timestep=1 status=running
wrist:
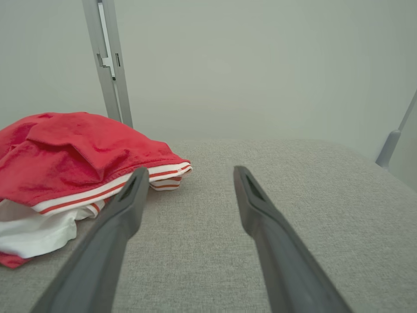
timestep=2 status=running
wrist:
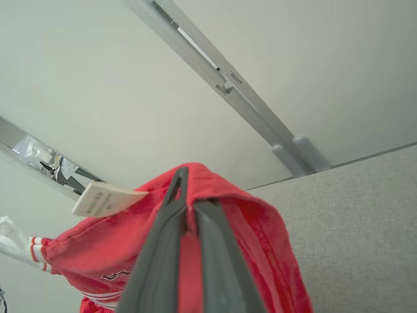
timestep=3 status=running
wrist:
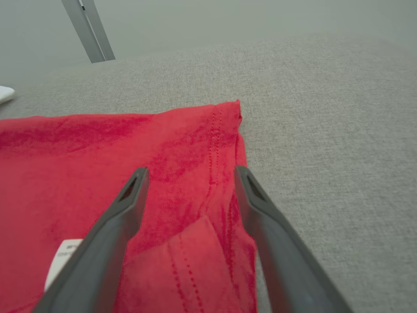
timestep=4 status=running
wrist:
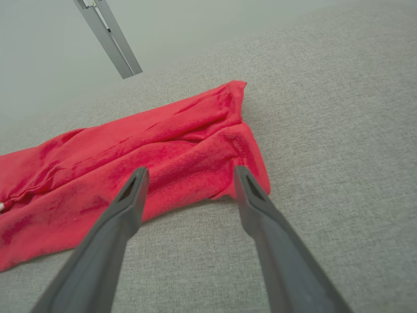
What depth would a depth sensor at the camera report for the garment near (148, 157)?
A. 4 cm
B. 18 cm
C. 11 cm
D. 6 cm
B
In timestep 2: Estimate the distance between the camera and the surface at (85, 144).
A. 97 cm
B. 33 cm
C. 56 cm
A
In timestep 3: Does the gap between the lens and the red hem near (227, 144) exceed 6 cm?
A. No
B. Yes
B
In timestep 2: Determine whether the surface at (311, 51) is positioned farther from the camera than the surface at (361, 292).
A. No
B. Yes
B
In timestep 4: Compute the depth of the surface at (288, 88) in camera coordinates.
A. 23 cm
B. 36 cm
A
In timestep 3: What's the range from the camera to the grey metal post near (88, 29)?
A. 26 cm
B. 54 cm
B
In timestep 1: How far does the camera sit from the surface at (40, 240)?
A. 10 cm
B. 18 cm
B
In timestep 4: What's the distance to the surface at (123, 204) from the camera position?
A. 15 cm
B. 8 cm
B
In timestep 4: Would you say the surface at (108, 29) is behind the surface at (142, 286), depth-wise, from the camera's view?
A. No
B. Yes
B
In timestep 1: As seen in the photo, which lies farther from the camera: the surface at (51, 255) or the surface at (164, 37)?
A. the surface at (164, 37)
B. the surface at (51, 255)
A
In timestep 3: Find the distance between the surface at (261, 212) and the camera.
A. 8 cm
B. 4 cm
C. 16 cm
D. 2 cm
A
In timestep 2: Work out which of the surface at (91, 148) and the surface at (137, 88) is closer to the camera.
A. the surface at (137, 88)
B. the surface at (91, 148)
A
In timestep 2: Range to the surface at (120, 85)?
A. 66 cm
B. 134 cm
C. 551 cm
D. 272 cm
A
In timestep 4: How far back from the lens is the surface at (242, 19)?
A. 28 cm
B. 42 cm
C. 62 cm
C
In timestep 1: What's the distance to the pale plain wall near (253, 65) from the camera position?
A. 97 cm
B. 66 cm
B
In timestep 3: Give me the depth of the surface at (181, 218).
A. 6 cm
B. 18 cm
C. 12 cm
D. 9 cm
C
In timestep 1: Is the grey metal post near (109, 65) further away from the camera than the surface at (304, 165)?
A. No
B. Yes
B
